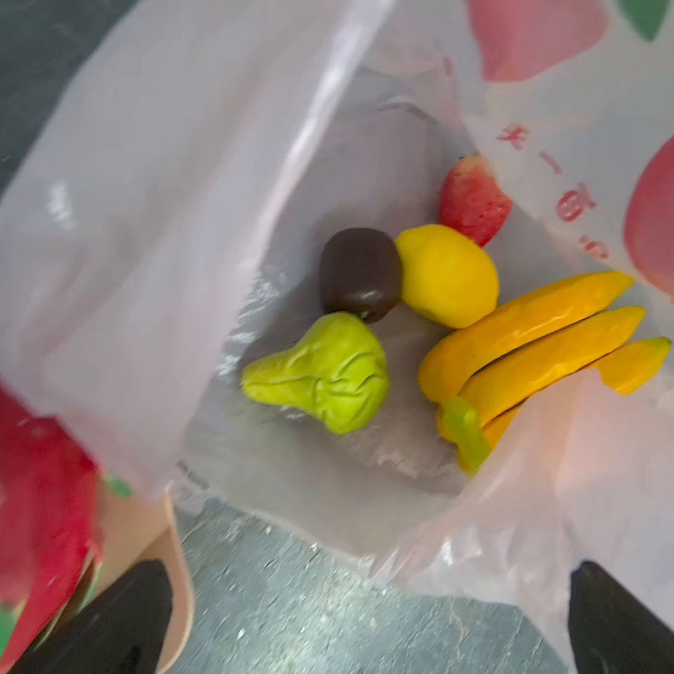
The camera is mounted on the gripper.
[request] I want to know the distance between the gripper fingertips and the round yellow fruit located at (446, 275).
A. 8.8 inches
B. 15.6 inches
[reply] A.
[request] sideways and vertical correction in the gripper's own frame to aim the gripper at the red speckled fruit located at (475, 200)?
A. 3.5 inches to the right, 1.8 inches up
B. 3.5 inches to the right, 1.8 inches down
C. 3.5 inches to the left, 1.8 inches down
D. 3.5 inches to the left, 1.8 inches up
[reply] A.
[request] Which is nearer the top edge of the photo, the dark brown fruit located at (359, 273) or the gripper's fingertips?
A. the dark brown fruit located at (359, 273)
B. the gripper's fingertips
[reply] A.
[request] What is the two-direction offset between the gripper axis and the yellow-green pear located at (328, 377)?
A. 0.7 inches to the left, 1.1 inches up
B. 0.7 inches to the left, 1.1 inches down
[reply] B.
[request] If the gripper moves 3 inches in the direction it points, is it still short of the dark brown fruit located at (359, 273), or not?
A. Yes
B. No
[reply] A.
